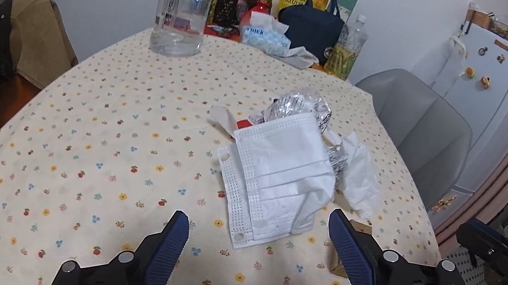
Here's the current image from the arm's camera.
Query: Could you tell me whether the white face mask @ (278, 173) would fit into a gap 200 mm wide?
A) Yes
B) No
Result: A
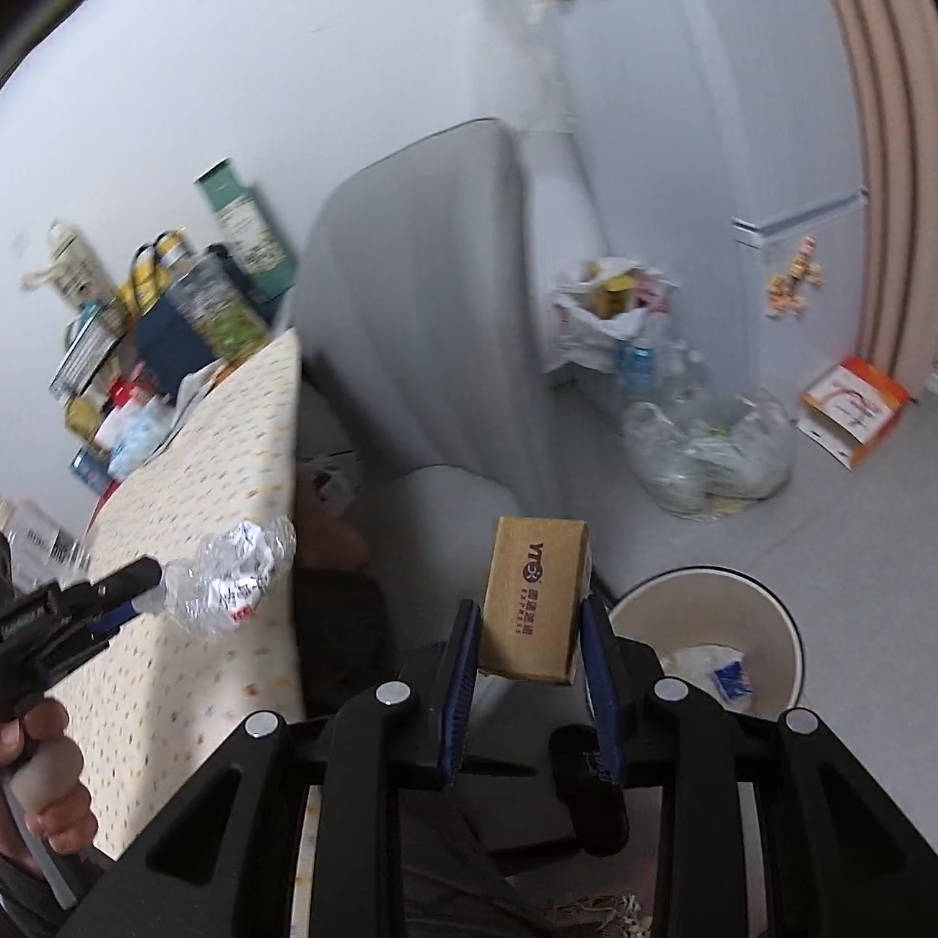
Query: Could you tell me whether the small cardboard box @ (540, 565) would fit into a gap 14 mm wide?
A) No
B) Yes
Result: A
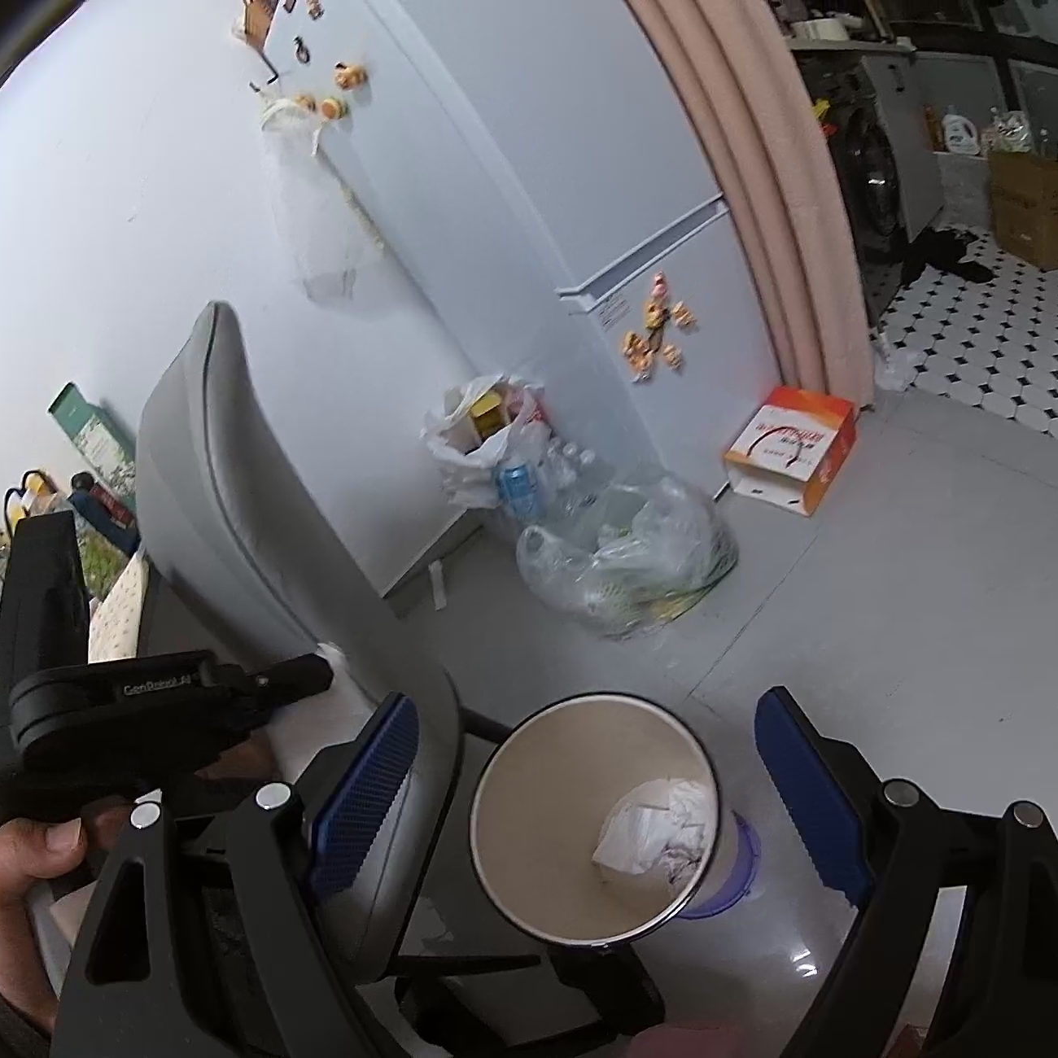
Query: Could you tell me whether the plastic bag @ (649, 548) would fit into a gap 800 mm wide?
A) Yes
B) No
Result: A
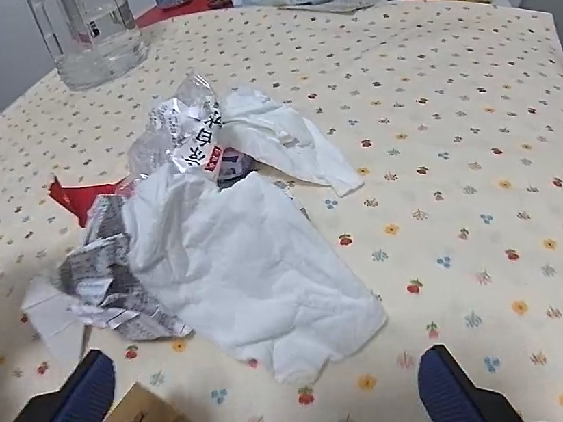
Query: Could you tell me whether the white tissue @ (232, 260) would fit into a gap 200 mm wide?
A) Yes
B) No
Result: A
